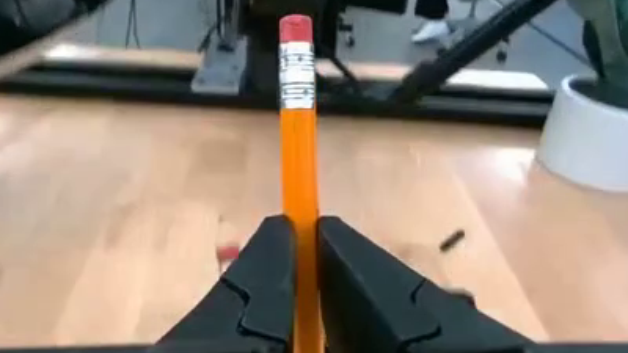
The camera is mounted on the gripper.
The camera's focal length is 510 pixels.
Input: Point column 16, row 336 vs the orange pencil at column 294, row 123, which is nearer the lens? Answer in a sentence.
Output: When point column 16, row 336 and the orange pencil at column 294, row 123 are compared by distance to the camera, the closer is the orange pencil at column 294, row 123.
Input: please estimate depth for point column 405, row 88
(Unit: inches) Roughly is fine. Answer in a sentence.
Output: From the viewpoint of this photo, point column 405, row 88 is 22 in away.
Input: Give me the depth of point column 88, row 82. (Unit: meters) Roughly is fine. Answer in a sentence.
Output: The estimated depth of point column 88, row 82 from the camera is 0.53 m.
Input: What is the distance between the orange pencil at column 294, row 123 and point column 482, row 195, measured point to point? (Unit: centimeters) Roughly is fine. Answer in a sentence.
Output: The 3D distance between the orange pencil at column 294, row 123 and point column 482, row 195 comes to 37 cm.
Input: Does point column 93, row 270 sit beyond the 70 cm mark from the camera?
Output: nope
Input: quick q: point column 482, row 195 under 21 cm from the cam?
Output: nope
